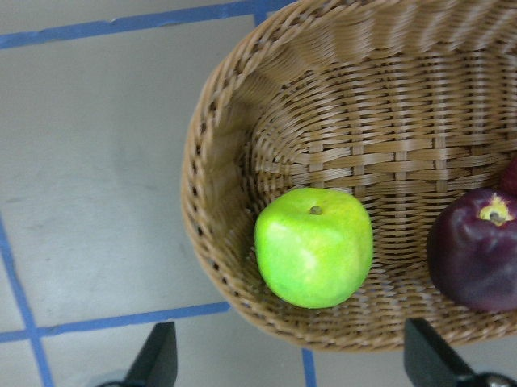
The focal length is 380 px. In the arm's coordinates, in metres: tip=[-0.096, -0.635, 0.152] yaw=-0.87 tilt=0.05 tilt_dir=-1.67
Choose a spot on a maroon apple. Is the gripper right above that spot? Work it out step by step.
Maroon apple: at (477, 258)
Where the gripper would land: (274, 263)
Offset right in the image ≈ 0.135 m
Offset up in the image ≈ -0.003 m
Image right, in the arm's axes = (cos(yaw), sin(yaw)) = (cos(-0.87), sin(-0.87)) = (0.645, -0.764)
Image up, in the arm's axes = (-sin(yaw), cos(yaw)) = (0.764, 0.645)
Move = offset right × image right + offset up × image up = 0.135 × (0.645, -0.764) + (-0.003) × (0.764, 0.645) = (0.085, -0.105) m
New position = tip + move = (-0.096, -0.635) + (0.085, -0.105) = (-0.011, -0.740) m
Length of the move = √(0.085² + (-0.105)²) = 0.135 m
Lined up (within 0.02 m)? 0.135 ≥ 0.02, so no
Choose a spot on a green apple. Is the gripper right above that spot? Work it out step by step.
Green apple: at (313, 246)
Where the gripper would land: (274, 263)
Offset right in the image ≈ 0.024 m
Offset up in the image ≈ 0.013 m
Image right, in the arm's axes = (cos(yaw), sin(yaw)) = (cos(-0.87), sin(-0.87)) = (0.645, -0.764)
Image up, in the arm's axes = (-sin(yaw), cos(yaw)) = (0.764, 0.645)
Move = offset right × image right + offset up × image up = 0.024 × (0.645, -0.764) + 0.013 × (0.764, 0.645) = (0.025, -0.010) m
New position = tip + move = (-0.096, -0.635) + (0.025, -0.010) = (-0.071, -0.645) m
Length of the move = √(0.025² + (-0.010)²) = 0.027 m
Lined up (within 0.02 m)? 0.027 ≥ 0.02, so no
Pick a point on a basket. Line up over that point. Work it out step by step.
Basket: at (388, 122)
Where the gripper would land: (274, 263)
Offset right in the image ≈ 0.092 m
Offset up in the image ≈ 0.090 m
Image right, in the arm's axes = (cos(yaw), sin(yaw)) = (cos(-0.87), sin(-0.87)) = (0.645, -0.764)
Image up, in the arm's axes = (-sin(yaw), cos(yaw)) = (0.764, 0.645)
Move = offset right × image right + offset up × image up = 0.092 × (0.645, -0.764) + 0.090 × (0.764, 0.645) = (0.128, -0.012) m
New position = tip + move = (-0.096, -0.635) + (0.128, -0.012) = (0.032, -0.647) m
Length of the move = √(0.128² + (-0.012)²) = 0.129 m
Lined up already (within 0.02 m)? 0.129 ≥ 0.02, so no
